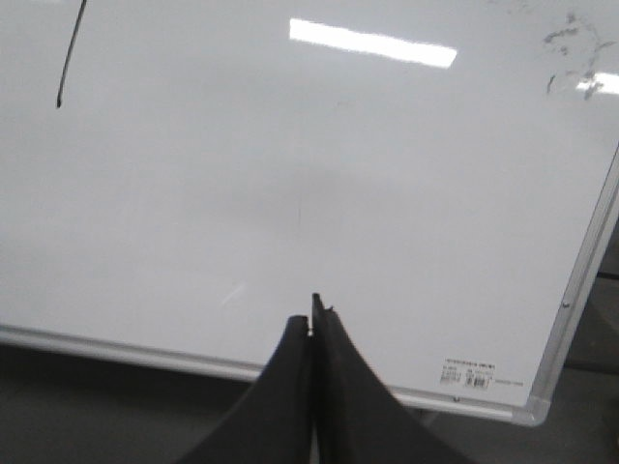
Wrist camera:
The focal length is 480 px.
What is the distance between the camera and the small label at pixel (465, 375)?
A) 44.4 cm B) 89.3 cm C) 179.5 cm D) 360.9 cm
A
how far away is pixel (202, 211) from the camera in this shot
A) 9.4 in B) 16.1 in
B
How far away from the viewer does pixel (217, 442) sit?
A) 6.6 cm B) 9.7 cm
A
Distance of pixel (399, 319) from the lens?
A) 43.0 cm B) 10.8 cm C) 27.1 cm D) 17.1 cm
A
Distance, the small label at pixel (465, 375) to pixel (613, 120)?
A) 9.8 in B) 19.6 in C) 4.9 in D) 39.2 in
A
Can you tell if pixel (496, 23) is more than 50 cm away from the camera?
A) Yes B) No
B
